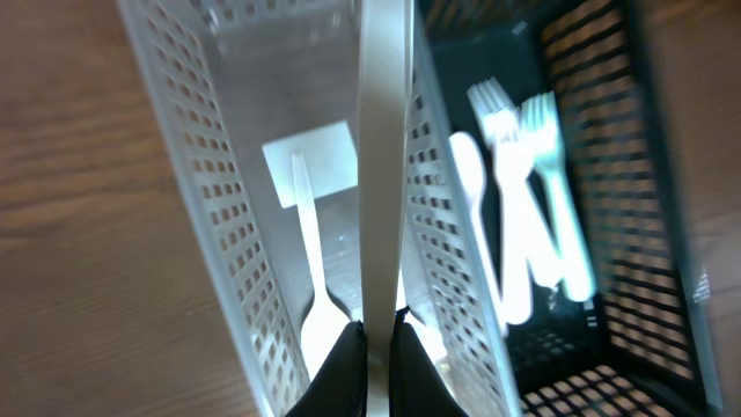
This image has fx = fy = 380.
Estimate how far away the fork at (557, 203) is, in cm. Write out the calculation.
Real size ≈ 15.6 cm
Edge pixels: (534, 98), (579, 301)
Size in the image = √((579 − 534)² + (301 − 98)²) = 208 px
Depth = focal length × real size ÷ size in the image = 380 × 15.6 ÷ 208 = 28.5 cm
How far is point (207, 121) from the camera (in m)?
0.220
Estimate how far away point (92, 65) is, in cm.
23.7
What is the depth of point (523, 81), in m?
0.270
